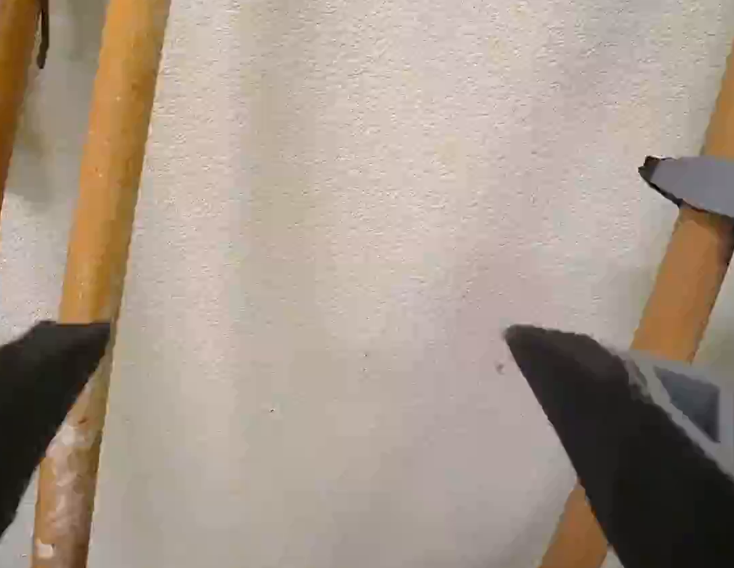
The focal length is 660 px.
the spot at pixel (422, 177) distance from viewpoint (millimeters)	430
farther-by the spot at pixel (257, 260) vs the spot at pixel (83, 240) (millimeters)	199
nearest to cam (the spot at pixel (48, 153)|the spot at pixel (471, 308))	spot at pixel (48, 153)
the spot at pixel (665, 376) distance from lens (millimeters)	94
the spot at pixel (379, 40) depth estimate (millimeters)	375
